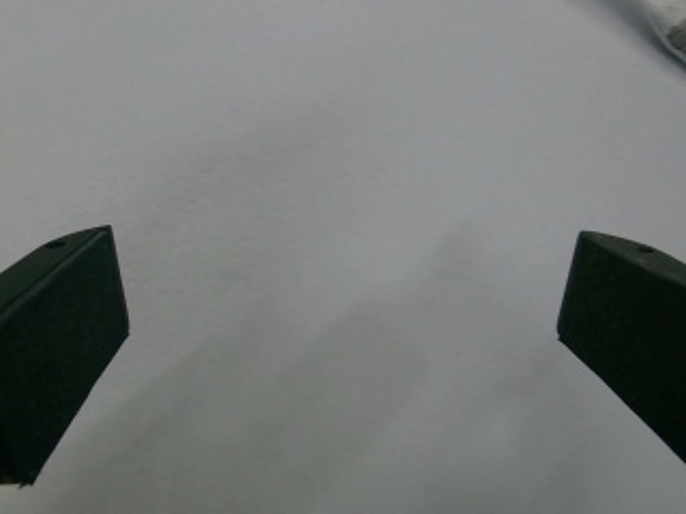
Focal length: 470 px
the depth at the bare pale sheet located at 307,215?

Approximately 5.8 in.

Which has more distance from the camera: the surface at 196,493 or the surface at 58,425?

I'd go with the surface at 196,493.

Give me the range from the camera to the surface at 496,48.

Roughly 7.4 in from the viewpoint.

Find the distance between the bare pale sheet located at 307,215 and the surface at 616,176.

approx 4.2 in

